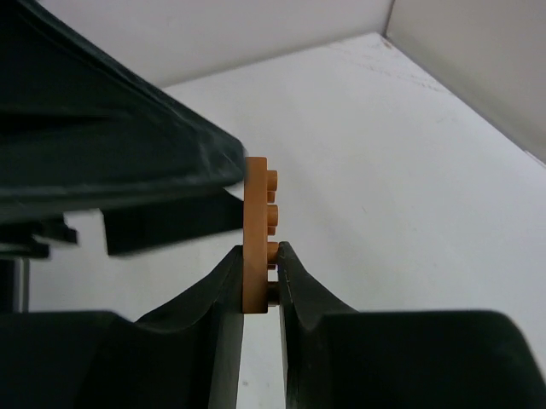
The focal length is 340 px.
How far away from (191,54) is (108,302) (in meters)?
0.459

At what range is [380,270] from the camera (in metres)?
0.393

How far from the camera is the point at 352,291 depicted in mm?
380

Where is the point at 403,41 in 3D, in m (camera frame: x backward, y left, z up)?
(-0.692, -0.267, 0.344)

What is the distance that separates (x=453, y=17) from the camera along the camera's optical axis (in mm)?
568

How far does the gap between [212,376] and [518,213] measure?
49.0 cm

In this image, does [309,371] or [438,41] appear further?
[438,41]

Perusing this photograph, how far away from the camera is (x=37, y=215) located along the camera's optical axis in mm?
86

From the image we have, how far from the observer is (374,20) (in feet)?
2.351

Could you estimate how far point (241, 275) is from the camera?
11.5 centimetres

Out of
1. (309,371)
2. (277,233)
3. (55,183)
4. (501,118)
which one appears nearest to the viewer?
(309,371)

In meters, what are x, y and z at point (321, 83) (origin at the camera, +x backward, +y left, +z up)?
(-0.615, -0.085, 0.225)

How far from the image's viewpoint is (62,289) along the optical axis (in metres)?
0.400

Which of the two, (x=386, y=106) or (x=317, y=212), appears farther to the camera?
(x=386, y=106)

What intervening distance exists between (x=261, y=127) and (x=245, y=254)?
449 mm

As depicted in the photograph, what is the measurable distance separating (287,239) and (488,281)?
0.235 m

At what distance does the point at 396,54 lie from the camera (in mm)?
664

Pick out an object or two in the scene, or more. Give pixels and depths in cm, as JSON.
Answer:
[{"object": "flat orange-brown lego", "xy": [257, 223], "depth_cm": 13.3}]
